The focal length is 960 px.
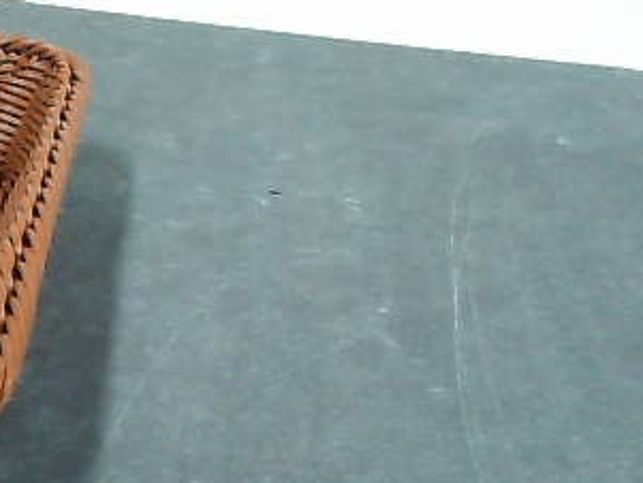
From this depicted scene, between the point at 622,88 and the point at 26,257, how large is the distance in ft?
1.866

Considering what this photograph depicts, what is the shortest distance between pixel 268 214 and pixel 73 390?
0.574ft

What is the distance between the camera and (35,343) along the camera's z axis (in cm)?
35.3

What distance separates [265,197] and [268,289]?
9.1cm

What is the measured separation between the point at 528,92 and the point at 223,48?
21.5cm

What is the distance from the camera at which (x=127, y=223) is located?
0.450 m

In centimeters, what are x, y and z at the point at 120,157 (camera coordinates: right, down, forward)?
(-10.7, -4.6, 51.3)

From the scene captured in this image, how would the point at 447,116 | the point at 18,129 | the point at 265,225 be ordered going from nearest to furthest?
the point at 18,129
the point at 265,225
the point at 447,116

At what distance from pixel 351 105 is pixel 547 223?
0.543 ft

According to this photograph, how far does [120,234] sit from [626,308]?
0.233 meters

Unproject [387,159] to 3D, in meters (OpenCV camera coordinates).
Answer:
(0.037, -0.047, 0.569)

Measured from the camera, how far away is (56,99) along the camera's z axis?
399 millimetres

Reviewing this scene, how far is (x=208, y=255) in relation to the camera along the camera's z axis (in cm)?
43.6

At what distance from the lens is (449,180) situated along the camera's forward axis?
0.555 m

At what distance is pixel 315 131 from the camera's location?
587 millimetres

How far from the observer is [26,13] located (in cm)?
69.6

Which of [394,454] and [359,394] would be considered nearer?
[394,454]

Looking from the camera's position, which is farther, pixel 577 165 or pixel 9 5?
pixel 9 5

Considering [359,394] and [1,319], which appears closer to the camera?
[1,319]

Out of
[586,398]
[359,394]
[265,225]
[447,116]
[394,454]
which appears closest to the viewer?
[394,454]

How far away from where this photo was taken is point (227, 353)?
37.2cm

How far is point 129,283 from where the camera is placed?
40.3cm

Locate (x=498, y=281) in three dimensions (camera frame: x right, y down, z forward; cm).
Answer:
(8.1, 1.9, 46.2)
